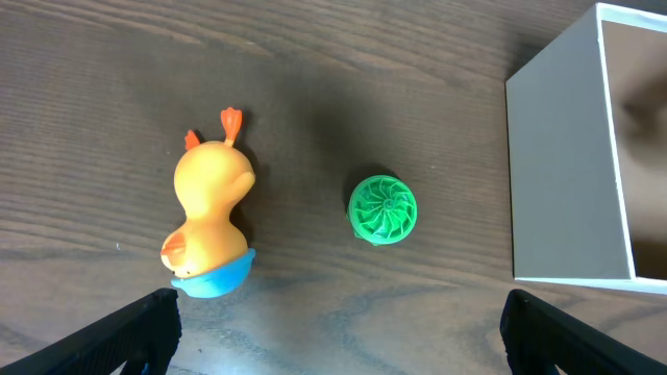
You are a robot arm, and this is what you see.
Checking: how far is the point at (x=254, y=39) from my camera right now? About 296 millimeters from the camera.
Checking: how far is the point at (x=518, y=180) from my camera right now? About 291 millimeters from the camera.
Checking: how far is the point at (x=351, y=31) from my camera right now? About 313 millimeters from the camera.
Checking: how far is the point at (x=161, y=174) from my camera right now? About 257 millimeters from the camera.
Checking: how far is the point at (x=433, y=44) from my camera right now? About 323 millimeters from the camera.
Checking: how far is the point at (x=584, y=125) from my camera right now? About 231 millimeters from the camera.
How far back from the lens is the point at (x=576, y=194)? Roughly 229 millimeters.
